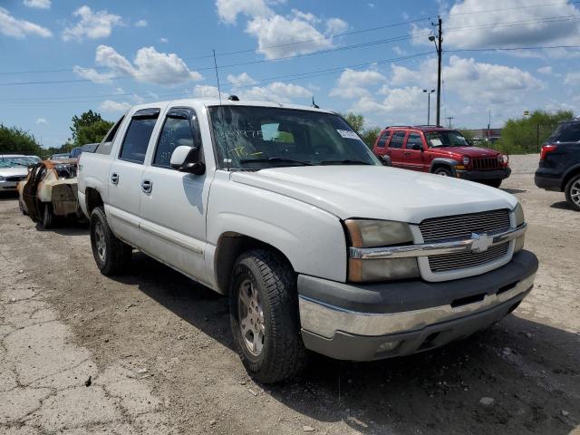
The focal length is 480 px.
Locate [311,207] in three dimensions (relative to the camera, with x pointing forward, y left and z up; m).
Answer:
(2.71, -0.12, 0.05)

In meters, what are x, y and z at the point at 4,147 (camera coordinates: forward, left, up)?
(49.12, 29.25, 7.19)

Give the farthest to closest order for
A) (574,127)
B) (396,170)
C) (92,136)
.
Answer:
(92,136)
(574,127)
(396,170)

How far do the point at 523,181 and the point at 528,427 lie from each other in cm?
1514

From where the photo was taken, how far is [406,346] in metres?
2.64

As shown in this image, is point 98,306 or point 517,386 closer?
point 517,386

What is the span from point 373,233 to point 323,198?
1.19 ft

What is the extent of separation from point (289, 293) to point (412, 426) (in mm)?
1029

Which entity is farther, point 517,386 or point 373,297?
point 517,386

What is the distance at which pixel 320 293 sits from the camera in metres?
2.61

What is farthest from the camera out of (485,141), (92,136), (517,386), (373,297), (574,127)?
(92,136)

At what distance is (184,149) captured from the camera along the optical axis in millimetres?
3502

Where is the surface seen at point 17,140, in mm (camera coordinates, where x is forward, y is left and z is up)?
(50938, 28888, 8123)

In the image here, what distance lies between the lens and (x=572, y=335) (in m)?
3.95

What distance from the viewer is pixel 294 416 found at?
9.39ft

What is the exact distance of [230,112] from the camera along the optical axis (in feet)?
12.8

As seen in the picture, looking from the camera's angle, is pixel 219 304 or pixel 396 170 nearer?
pixel 396 170

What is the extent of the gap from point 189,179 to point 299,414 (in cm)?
189

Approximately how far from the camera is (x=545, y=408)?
2914 mm

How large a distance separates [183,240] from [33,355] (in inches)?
56.8

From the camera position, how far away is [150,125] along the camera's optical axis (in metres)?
4.70

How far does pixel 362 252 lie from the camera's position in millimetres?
2514

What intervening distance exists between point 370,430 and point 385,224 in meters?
1.17
